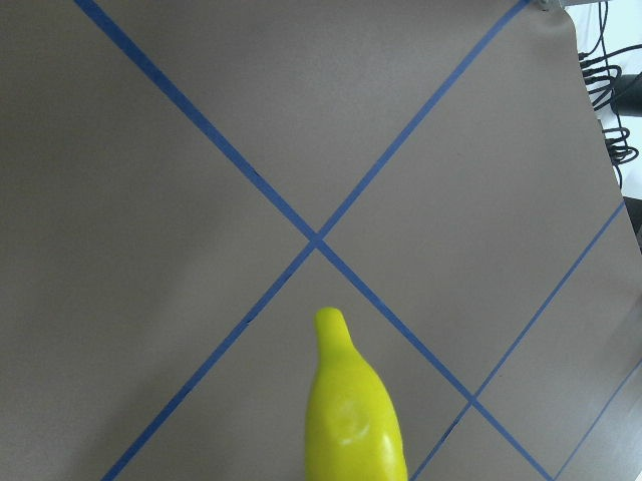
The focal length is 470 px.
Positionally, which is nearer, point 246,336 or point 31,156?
point 31,156

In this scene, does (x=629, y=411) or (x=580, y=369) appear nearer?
(x=580, y=369)

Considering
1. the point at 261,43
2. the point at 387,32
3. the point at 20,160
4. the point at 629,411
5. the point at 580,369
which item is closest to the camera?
the point at 20,160

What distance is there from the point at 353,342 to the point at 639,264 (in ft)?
2.008

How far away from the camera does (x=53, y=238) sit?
1.138 ft

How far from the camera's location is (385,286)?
530 mm

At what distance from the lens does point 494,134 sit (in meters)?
0.546

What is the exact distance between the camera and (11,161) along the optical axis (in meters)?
0.320

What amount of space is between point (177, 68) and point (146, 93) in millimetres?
30

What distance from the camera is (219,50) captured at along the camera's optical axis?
36.7 cm

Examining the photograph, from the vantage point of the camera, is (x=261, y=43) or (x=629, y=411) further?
(x=629, y=411)

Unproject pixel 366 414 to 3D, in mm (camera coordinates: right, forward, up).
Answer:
(19, 196, -73)

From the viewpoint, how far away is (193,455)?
46.4 centimetres

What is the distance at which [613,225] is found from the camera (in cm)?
74.2

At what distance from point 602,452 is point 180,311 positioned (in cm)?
100.5

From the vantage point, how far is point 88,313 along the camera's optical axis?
37.4 centimetres

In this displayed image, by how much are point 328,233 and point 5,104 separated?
11.15 inches

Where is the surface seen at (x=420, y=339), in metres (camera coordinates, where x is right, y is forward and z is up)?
(0.125, 0.586, -0.122)

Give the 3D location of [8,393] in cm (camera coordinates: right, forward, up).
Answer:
(-24.4, 36.1, -11.8)

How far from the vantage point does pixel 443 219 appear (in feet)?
1.788

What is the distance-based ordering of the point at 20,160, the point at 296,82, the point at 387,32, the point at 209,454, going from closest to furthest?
1. the point at 20,160
2. the point at 296,82
3. the point at 387,32
4. the point at 209,454

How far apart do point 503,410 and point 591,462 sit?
1.374 feet

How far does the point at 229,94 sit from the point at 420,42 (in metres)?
0.204
